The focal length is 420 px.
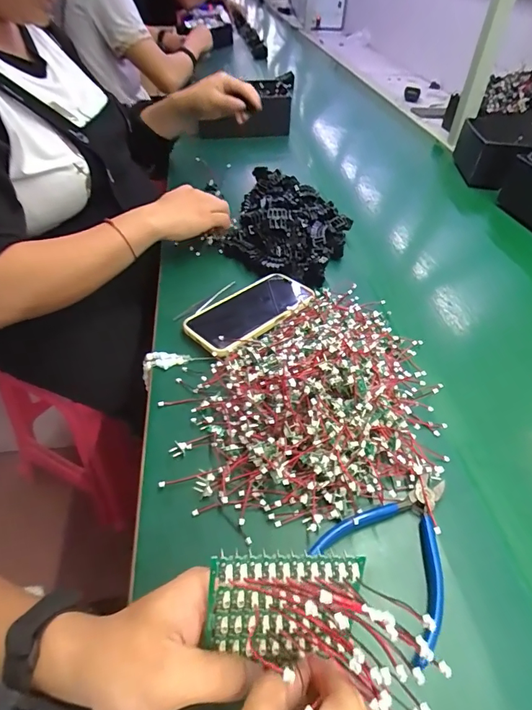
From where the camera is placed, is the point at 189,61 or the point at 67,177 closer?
the point at 67,177

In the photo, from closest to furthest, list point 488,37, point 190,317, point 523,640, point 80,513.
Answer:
point 190,317 → point 523,640 → point 488,37 → point 80,513

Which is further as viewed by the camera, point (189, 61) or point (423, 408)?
point (189, 61)

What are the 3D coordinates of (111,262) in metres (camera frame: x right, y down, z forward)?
(-0.214, -0.129, 0.583)

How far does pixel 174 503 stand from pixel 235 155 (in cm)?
97.3

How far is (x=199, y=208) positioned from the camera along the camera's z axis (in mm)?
618

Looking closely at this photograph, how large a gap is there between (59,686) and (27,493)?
107.0 cm

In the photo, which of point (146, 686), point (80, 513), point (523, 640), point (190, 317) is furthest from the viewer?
point (80, 513)

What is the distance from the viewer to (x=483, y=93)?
42.15 inches

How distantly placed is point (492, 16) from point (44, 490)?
1.605 m

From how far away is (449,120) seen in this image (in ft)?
3.851

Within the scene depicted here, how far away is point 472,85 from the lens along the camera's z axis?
3.433 feet

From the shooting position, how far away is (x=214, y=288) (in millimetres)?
576

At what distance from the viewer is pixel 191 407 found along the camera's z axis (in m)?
0.437

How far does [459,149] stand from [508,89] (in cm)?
24.7

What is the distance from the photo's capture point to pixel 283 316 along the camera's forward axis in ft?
1.728

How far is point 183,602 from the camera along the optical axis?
0.230m

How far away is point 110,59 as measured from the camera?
42.76 inches

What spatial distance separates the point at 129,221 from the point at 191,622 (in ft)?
1.631

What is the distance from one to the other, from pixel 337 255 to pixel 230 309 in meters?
0.208

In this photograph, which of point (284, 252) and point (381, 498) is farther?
point (284, 252)

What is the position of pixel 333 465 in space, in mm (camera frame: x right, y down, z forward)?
(59, 96, 362)

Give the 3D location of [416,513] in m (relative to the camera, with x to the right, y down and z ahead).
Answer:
(0.131, 0.138, 0.365)
